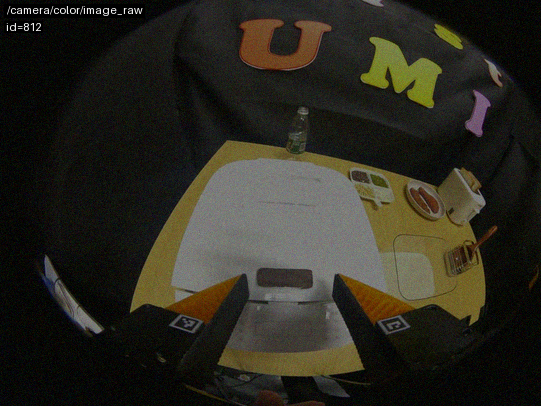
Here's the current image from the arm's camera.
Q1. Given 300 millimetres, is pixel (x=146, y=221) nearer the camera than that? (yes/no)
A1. no

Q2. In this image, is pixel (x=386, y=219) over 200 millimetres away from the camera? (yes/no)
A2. yes

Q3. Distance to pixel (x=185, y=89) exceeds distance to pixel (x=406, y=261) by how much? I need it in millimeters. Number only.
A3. 212

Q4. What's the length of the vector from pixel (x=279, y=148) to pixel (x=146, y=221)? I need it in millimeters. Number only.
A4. 655

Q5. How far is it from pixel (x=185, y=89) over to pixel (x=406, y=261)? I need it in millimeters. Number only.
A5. 937

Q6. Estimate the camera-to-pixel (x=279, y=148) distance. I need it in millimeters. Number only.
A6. 621

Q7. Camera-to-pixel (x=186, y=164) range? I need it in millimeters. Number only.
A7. 718

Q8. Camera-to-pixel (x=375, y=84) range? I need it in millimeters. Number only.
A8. 405

